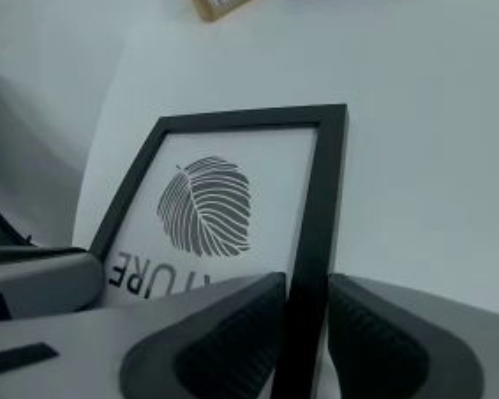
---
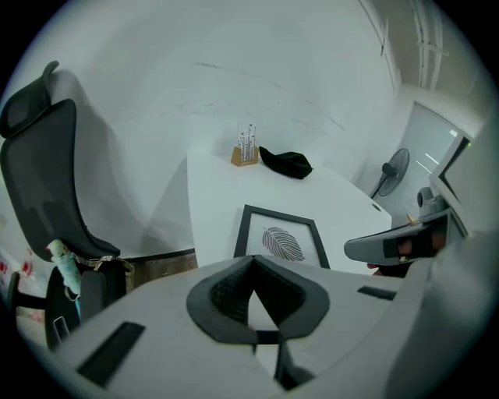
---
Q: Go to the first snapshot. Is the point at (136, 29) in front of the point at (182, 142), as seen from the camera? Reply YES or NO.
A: NO
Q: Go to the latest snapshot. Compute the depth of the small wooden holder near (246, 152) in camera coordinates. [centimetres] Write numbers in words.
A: forty centimetres
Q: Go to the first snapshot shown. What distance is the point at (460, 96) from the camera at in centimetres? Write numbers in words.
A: thirteen centimetres
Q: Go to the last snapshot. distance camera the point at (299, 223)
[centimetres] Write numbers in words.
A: twenty-three centimetres
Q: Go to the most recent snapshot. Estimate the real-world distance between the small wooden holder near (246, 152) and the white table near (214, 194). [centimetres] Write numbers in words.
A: twenty-three centimetres
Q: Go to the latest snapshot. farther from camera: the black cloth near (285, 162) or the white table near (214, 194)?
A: the black cloth
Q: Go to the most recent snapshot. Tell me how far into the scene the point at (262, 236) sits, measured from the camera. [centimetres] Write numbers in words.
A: nineteen centimetres
